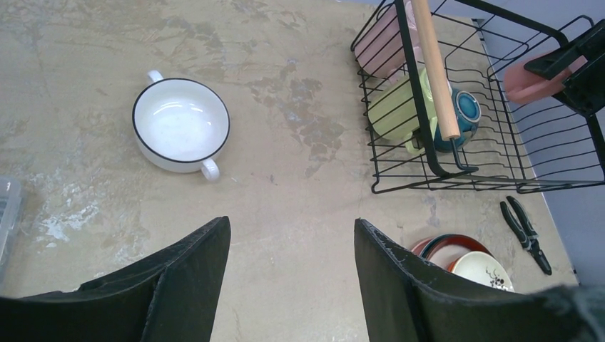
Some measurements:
The straight-line distance between the gripper tips and the white mug is 30.7 cm.
